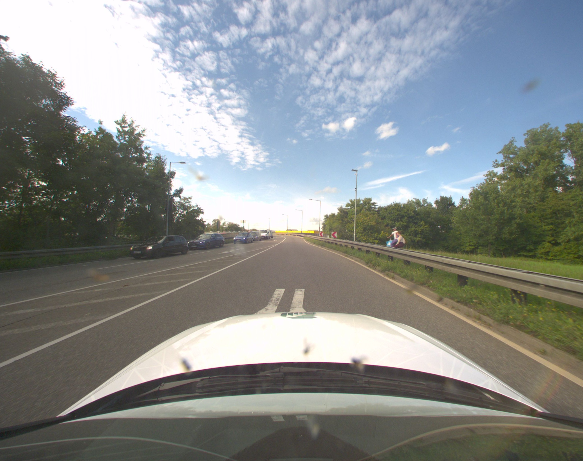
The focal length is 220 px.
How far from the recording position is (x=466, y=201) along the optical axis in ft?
135

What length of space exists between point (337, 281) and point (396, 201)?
4268 cm

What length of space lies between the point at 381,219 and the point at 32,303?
143 feet

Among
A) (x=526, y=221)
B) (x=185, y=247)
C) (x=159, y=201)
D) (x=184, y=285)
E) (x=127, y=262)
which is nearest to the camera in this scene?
(x=184, y=285)

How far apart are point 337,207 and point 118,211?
38.1 m

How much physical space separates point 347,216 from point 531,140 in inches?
1708

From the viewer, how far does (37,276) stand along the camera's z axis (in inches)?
310

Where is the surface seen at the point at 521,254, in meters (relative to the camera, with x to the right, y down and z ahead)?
(40.48, 4.47, 39.03)

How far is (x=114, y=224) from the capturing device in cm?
1759

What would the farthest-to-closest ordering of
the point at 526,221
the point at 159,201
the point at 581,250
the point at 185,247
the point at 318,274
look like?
the point at 526,221 > the point at 581,250 > the point at 159,201 > the point at 185,247 > the point at 318,274

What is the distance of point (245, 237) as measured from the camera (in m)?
28.9

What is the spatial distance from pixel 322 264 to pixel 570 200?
49.1m

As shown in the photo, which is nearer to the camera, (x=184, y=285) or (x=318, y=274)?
(x=184, y=285)

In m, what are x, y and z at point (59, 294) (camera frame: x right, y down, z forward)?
(-5.97, 1.62, 5.53)

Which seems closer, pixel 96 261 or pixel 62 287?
pixel 62 287

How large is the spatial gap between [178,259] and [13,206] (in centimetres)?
1536

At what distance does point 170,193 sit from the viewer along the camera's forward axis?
81.7 ft

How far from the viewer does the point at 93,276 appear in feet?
25.0

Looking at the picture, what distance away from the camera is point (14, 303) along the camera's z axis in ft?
15.6

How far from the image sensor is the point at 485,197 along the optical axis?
3762cm

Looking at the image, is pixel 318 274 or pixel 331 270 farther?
pixel 331 270

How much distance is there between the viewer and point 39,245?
13.5 m

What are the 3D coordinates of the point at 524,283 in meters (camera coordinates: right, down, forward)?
(3.59, 0.84, 3.43)
